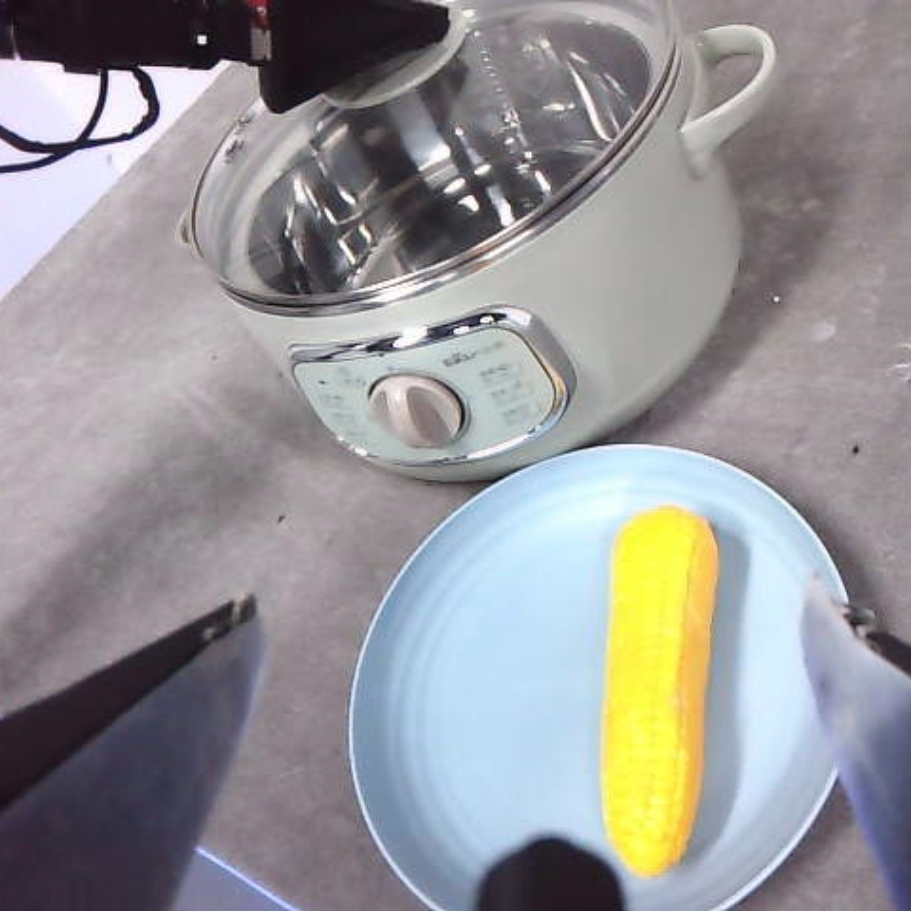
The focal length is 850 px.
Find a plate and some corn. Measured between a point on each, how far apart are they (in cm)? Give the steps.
Plate: at (481, 665), depth ≈ 36.5 cm
Corn: at (667, 564), depth ≈ 32.0 cm
Gap in the image plane ≈ 8.7 cm
Depth gap = 36.5 − 32.0 = 4.5 cm
Total distance = √(gap in the image plane² + depth gap²) = √(8.7² + 4.5²) = 9.8 cm
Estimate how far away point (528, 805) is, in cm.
32.0
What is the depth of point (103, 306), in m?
0.70
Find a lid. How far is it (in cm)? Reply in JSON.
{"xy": [338, 204], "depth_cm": 47.3}
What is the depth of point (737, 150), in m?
0.52
